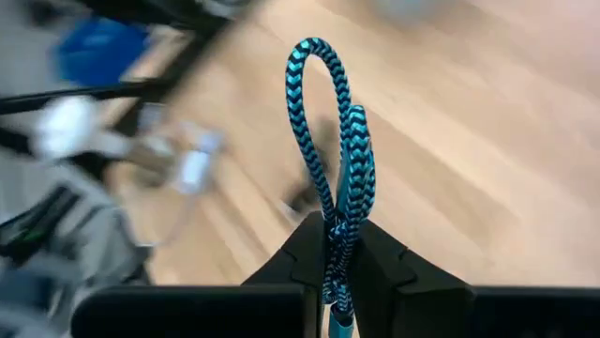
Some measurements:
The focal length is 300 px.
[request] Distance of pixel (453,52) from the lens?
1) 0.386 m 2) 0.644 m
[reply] 1)
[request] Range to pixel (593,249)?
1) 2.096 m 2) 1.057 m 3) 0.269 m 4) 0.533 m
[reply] 3)
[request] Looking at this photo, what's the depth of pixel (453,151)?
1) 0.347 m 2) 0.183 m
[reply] 1)
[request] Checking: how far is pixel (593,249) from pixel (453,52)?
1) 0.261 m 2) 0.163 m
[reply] 1)
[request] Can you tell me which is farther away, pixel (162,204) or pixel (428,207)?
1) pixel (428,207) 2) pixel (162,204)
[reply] 2)
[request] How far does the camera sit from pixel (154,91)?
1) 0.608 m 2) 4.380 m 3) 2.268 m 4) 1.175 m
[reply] 1)
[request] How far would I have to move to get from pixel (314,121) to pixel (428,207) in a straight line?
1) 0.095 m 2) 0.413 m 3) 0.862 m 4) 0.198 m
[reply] 4)
